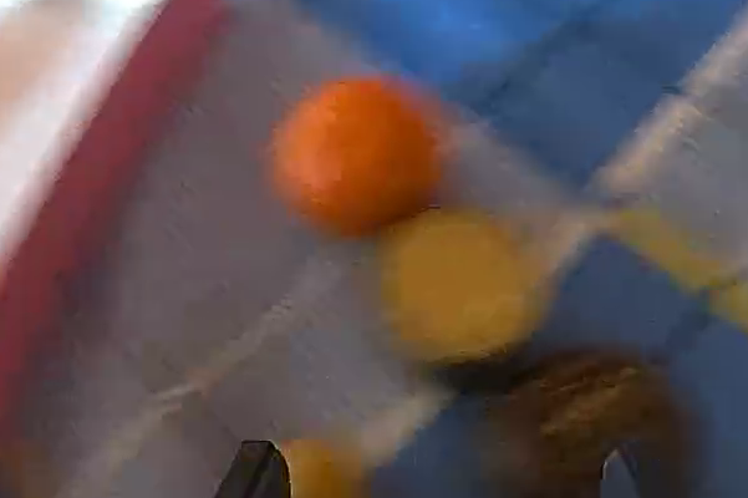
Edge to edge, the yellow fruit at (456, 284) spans 3.4 cm.
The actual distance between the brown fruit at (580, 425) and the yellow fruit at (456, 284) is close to 3.9 cm.
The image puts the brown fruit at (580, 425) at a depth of 14.5 cm.
